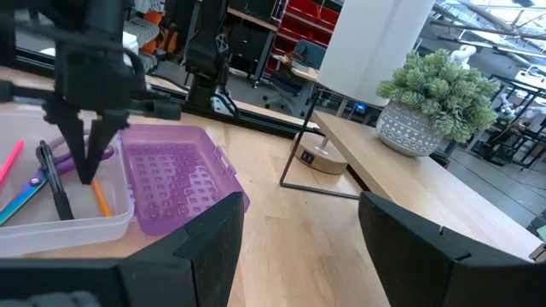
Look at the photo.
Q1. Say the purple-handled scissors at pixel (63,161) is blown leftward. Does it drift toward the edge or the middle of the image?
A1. the edge

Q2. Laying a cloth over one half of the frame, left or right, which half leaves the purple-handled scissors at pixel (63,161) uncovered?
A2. right

